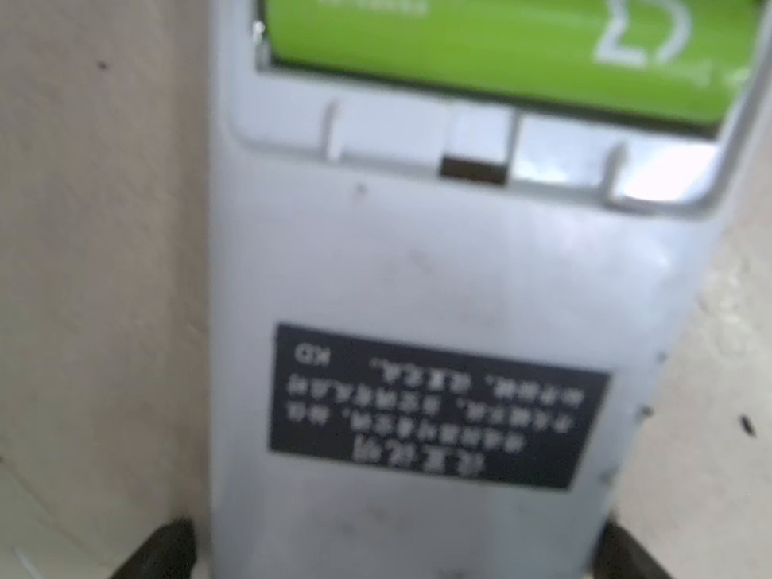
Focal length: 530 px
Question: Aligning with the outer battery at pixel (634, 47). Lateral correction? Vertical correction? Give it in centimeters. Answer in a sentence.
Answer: The gripper is lined up with the outer battery at pixel (634, 47) once it moves 2.2 cm to the right and 8.2 cm up.

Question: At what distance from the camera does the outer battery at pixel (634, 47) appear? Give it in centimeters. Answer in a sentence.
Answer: The estimated depth of the outer battery at pixel (634, 47) from the camera is 4.7 cm.

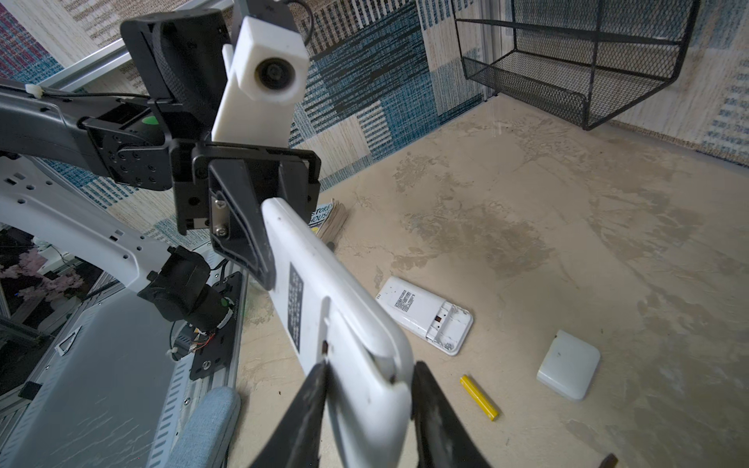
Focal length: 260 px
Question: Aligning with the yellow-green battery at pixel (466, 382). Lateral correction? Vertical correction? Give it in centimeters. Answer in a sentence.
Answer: The gripper is lined up with the yellow-green battery at pixel (466, 382) once it moves 10.3 cm to the right and 17.0 cm down.

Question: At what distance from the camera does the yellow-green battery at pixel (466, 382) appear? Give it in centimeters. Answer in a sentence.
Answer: The estimated depth of the yellow-green battery at pixel (466, 382) from the camera is 27.6 cm.

